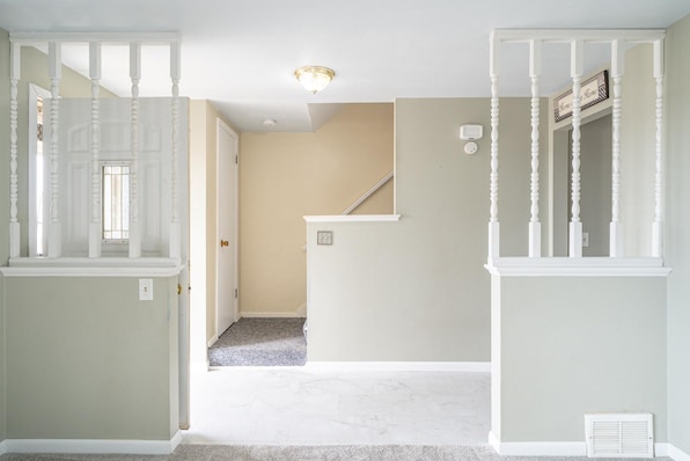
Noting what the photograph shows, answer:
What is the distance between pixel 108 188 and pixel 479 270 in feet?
9.35

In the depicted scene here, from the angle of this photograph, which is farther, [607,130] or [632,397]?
[607,130]

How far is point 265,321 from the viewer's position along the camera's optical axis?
5.17m

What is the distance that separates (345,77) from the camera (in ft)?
10.9

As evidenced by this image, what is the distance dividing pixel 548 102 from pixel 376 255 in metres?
1.90

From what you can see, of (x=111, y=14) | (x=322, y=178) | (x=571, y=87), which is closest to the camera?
(x=111, y=14)

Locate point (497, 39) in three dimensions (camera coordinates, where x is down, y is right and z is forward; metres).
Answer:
(-1.01, 0.81, 2.47)

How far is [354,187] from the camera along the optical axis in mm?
5370

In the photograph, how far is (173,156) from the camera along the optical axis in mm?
2535

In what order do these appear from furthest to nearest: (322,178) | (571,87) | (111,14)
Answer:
(322,178) → (571,87) → (111,14)

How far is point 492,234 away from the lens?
2469mm

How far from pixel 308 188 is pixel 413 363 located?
243 centimetres

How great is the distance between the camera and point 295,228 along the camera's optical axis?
5.40 m

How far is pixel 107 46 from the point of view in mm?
2740

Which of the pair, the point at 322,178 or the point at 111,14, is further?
the point at 322,178

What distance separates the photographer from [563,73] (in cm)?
326

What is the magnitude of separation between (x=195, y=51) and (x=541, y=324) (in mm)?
2514

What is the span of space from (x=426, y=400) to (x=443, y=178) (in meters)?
1.76

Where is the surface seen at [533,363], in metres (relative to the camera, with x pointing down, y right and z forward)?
(0.69, 0.99, 2.43)

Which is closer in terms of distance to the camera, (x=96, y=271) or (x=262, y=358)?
(x=96, y=271)

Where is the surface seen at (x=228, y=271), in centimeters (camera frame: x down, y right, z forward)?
(43, -122, 486)

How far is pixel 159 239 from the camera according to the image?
108 inches

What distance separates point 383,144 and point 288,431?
3.50 m
